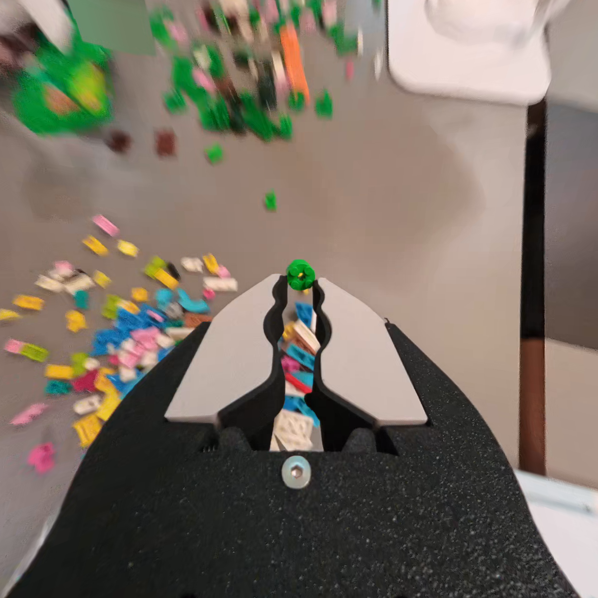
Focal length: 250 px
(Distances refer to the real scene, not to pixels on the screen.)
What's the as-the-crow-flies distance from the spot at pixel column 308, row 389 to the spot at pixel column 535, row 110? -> Approx. 36.0 centimetres.
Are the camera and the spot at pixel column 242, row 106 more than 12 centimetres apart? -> Yes.
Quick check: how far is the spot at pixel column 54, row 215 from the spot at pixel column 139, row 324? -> Approx. 12.3 centimetres.
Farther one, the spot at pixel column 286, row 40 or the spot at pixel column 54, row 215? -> The spot at pixel column 286, row 40.
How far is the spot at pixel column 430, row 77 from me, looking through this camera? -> Approx. 25.3 centimetres.
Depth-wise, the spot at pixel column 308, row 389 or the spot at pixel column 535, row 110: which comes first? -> The spot at pixel column 308, row 389.
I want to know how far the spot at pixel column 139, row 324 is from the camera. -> Approx. 18.4 centimetres.
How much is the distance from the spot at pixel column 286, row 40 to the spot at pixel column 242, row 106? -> Approx. 8.2 centimetres.
